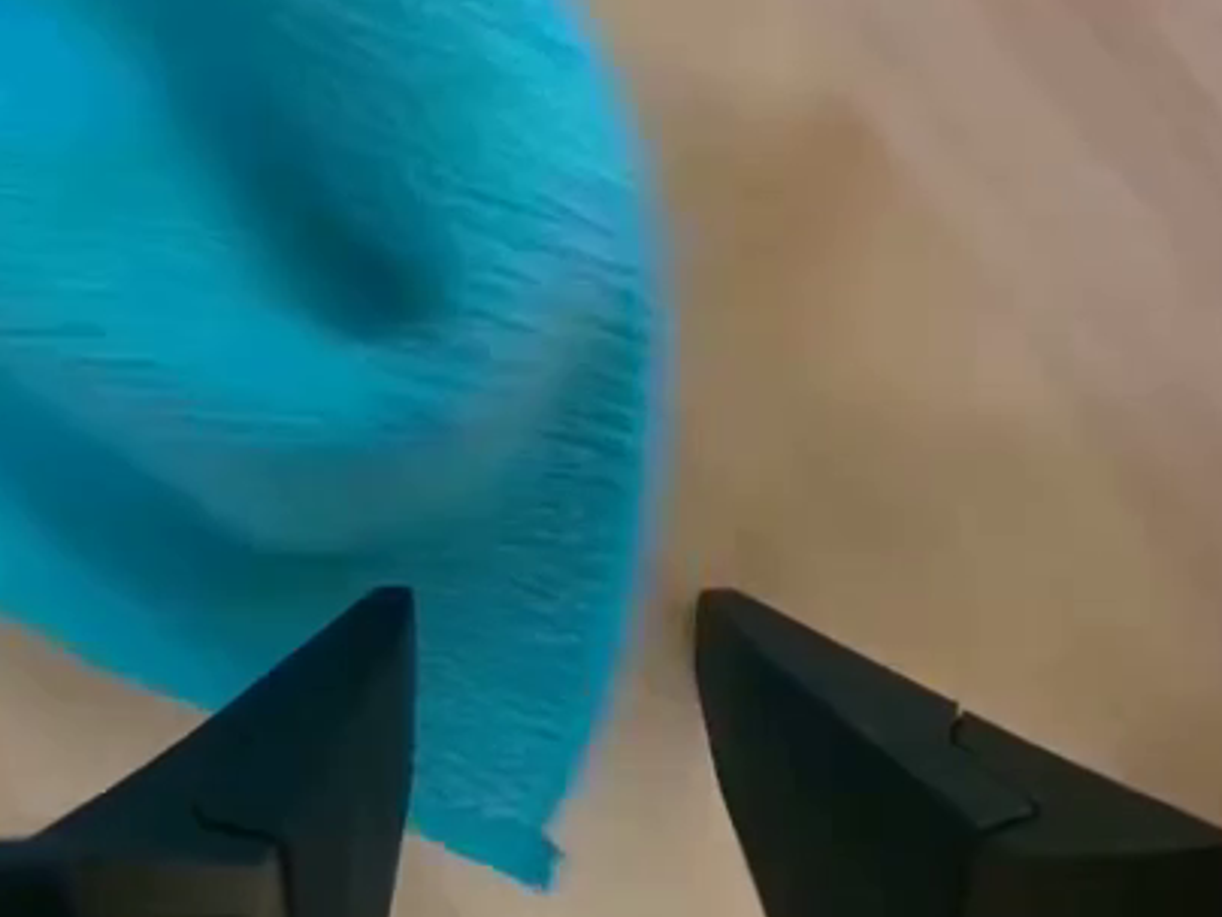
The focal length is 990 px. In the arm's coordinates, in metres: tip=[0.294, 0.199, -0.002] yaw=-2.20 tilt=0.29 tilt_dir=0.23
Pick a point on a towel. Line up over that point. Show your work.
Towel: pixel (539, 739)
Going straight down, the gripper lands at: (592, 622)
Error right in the picture ≈ -0.006 m
Error up in the picture ≈ -0.014 m
Picture right, in the arm's axes = (cos(yaw), sin(yaw)) = (cos(-2.20), sin(-2.20)) = (-0.589, -0.808)
Picture up, in the arm's axes = (-sin(yaw), cos(yaw)) = (0.808, -0.589)
Move = error right × picture right + error up × picture up = -0.006 × (-0.589, -0.808) + (-0.014) × (0.808, -0.589) = (-0.008, 0.013) m
New position = tip + move = (0.294, 0.199) + (-0.008, 0.013) = (0.286, 0.212) m
Distance to move = √((-0.008)² + 0.013²) = 0.015 m
Already lined up (within 0.02 m)? 0.015 < 0.02, so yes
